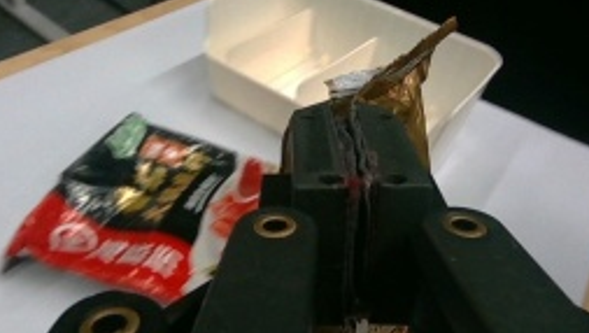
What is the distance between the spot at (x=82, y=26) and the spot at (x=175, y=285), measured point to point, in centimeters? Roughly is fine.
166 cm
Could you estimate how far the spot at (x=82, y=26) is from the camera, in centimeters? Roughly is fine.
171 cm
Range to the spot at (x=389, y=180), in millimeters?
82 mm
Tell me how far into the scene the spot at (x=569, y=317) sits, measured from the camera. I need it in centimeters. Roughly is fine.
6 cm
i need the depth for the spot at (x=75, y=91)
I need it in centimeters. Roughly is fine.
46 cm
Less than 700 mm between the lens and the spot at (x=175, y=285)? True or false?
True
